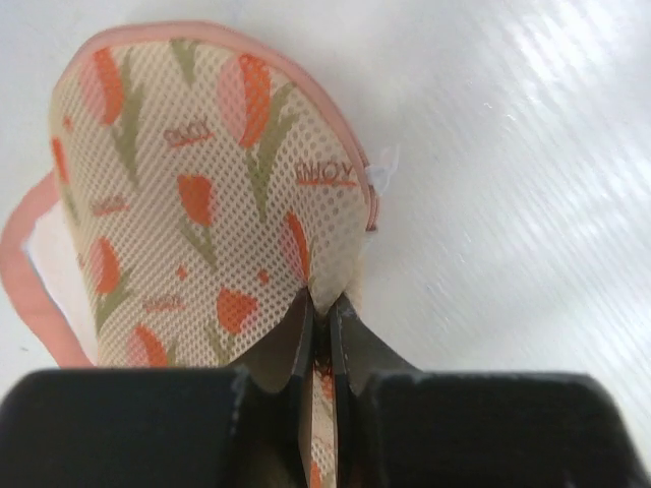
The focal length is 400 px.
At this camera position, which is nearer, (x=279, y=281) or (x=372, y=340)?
(x=372, y=340)

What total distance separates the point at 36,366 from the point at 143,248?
0.744ft

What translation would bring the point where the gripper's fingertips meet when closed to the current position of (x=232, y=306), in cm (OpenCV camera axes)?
(-3.8, 0.6, 1.4)

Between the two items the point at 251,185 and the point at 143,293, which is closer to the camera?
the point at 251,185

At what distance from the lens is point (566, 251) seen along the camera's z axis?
163 millimetres

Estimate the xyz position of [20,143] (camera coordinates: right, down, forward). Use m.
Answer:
(-0.176, -0.061, 0.226)

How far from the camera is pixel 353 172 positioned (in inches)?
4.47

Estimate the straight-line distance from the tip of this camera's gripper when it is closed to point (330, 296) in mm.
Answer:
26

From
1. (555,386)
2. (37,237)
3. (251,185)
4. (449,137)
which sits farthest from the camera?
(37,237)

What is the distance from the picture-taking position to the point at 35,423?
32mm

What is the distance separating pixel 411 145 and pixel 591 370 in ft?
0.428

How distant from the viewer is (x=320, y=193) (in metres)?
0.119

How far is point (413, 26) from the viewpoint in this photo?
0.149 metres

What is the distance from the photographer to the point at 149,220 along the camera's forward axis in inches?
6.30

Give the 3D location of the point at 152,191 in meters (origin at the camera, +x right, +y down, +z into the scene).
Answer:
(-0.069, -0.023, 0.155)

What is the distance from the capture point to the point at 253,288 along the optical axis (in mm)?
158

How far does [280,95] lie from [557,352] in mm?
163

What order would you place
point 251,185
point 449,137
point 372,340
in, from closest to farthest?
point 372,340 < point 251,185 < point 449,137

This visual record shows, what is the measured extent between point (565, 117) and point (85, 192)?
0.619 ft

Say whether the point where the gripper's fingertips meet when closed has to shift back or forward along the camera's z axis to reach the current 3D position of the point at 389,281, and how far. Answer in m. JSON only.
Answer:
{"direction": "forward", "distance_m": 0.042}

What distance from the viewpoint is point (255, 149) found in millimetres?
133

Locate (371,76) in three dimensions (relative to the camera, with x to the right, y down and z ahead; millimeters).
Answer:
(17, -70, 159)

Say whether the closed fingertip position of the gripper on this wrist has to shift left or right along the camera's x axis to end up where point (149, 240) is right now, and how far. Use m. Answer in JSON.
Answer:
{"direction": "left", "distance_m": 0.072}

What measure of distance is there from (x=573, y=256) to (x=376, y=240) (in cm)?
8.2

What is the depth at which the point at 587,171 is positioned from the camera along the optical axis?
0.492 feet

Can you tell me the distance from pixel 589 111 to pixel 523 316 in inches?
3.48

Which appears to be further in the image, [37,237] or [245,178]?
[37,237]
